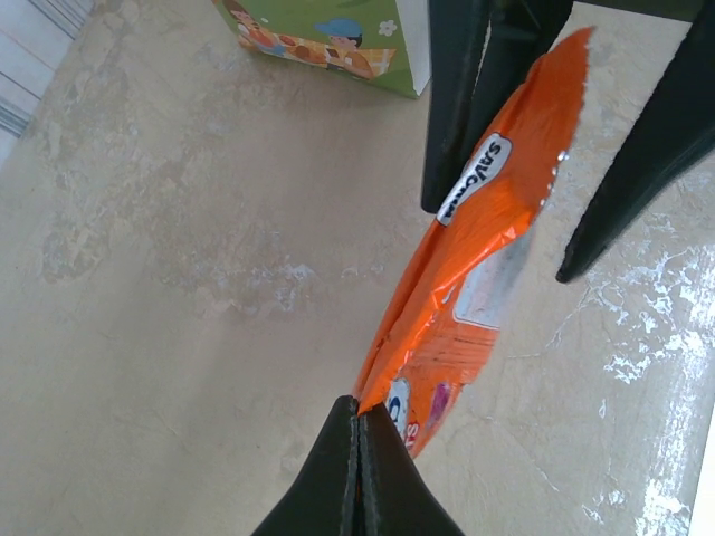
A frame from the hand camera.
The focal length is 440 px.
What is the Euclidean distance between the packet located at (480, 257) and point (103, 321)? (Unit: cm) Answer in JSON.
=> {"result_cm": 41.5}
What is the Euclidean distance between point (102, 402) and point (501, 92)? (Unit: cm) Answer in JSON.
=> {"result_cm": 40.6}
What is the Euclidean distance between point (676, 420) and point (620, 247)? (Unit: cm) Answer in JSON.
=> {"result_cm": 11.9}
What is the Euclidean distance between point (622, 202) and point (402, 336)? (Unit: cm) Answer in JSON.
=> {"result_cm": 5.5}
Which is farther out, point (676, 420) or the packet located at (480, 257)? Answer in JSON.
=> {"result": "point (676, 420)"}
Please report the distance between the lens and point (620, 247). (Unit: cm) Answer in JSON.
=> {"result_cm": 31.2}
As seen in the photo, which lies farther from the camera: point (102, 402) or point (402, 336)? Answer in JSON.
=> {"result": "point (102, 402)"}
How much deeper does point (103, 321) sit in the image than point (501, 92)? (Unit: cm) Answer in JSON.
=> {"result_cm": 28.1}
